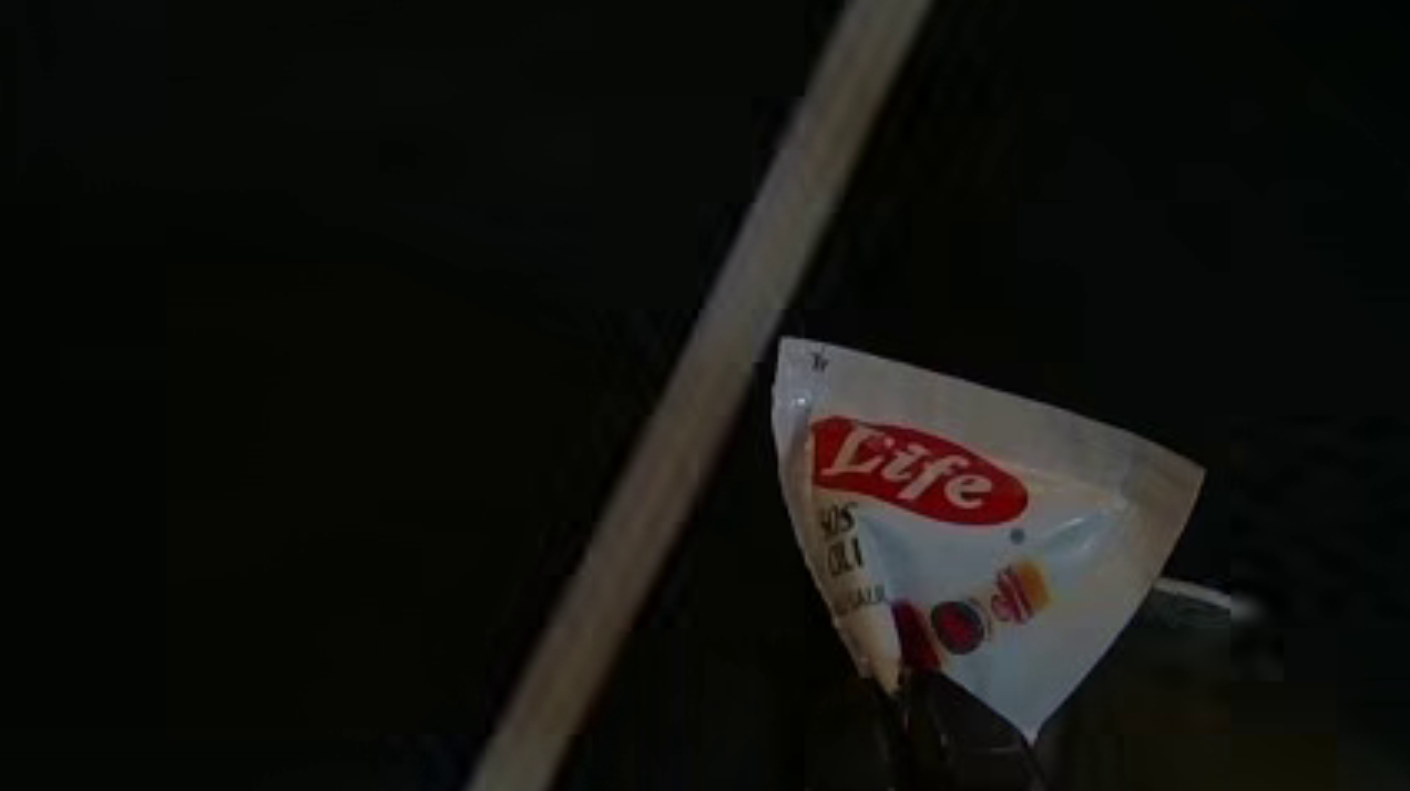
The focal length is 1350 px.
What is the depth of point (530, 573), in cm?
55.1
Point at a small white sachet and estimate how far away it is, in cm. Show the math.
Pixel: (972, 516)
Edge pixels: (782, 482), (1140, 607)
Apparent size = sqrt((1140 - 782)^2 + (607 - 482)^2) = 379 px
Real size: about 3.3 cm
Distance from the camera = focal length * real size / apparent size = 1350 * 3.3 / 379 = 11.8 cm
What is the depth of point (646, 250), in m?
0.552
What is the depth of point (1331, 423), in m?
0.606
